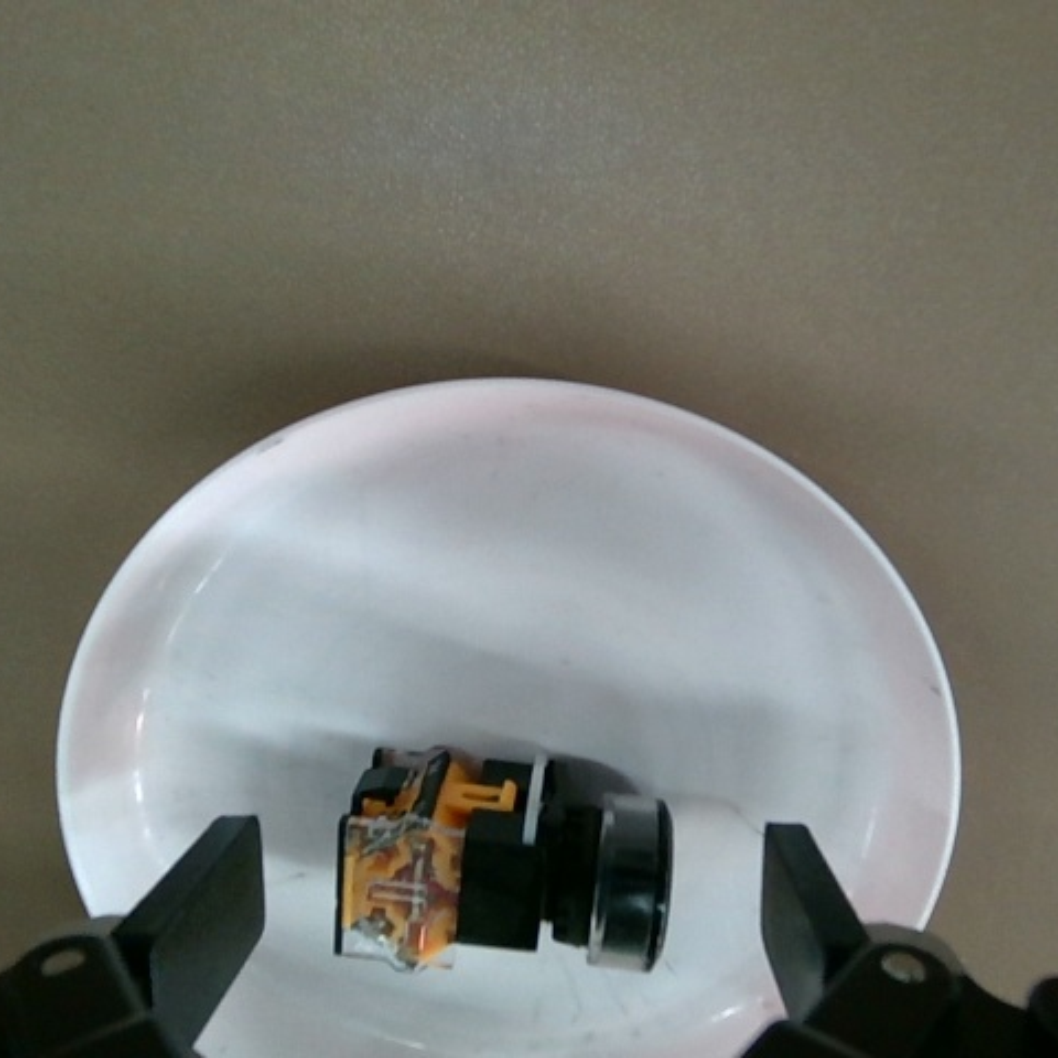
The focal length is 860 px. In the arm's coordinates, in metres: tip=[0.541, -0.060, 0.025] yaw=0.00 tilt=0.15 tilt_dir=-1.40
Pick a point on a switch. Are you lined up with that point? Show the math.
Switch: pixel (497, 862)
Going straight down, the gripper lands at: (519, 829)
Offset right in the picture ≈ -0.005 m
Offset up in the picture ≈ -0.005 m
Picture right, in the arm's axes = (cos(yaw), sin(yaw)) = (cos(0.00), sin(0.00)) = (1.000, 0.000)
Picture up, in the arm's axes = (-sin(yaw), cos(yaw)) = (0.000, 1.000)
Move = offset right × picture right + offset up × picture up = -0.005 × (1.000, 0.000) + (-0.005) × (0.000, 1.000) = (-0.005, -0.005) m
Target = tip + move = (0.541, -0.060) + (-0.005, -0.005) = (0.536, -0.065) m
Length of the move = √((-0.005)² + (-0.005)²) = 0.007 m
Lined up (within 0.02 m)? 0.007 < 0.02, so yes
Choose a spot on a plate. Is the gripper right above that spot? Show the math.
Plate: pixel (527, 419)
Going straight down, the gripper lands at: (519, 829)
Offset right in the picture ≈ 0.003 m
Offset up in the picture ≈ 0.078 m
Picture right, in the arm's axes = (cos(yaw), sin(yaw)) = (cos(0.00), sin(0.00)) = (1.000, 0.000)
Picture up, in the arm's axes = (-sin(yaw), cos(yaw)) = (0.000, 1.000)
Move = offset right × picture right + offset up × picture up = 0.003 × (1.000, 0.000) + 0.078 × (0.000, 1.000) = (0.003, 0.078) m
Target = tip + move = (0.541, -0.060) + (0.003, 0.078) = (0.544, 0.018) m
Length of the move = √(0.003² + 0.078²) = 0.078 m
Lined up (within 0.02 m)? 0.078 ≥ 0.02, so no
